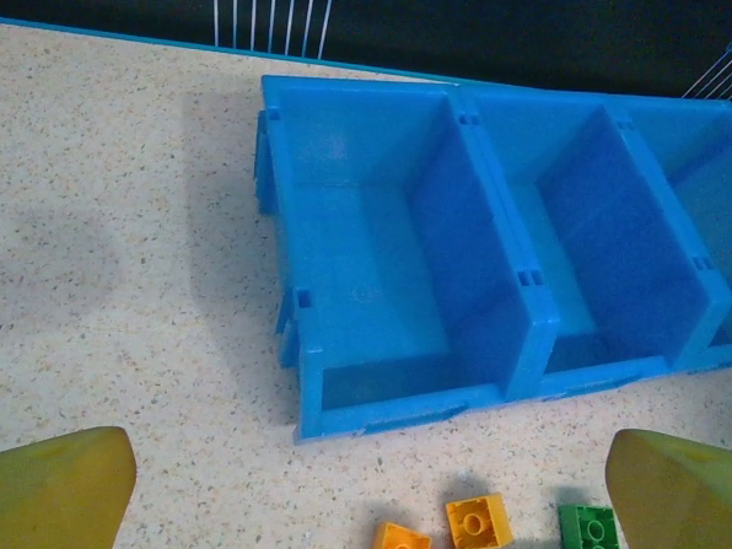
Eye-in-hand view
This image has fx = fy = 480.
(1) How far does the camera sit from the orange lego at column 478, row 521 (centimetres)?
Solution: The orange lego at column 478, row 521 sits about 32.6 cm away.
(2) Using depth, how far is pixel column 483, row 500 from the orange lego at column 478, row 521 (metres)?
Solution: roughly 0.016 m
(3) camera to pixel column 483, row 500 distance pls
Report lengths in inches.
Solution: 12.7 in.
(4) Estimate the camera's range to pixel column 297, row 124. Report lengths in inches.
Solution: That's 14.5 in.
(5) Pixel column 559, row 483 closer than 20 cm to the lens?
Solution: no
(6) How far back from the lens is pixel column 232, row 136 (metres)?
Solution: 0.441 m.
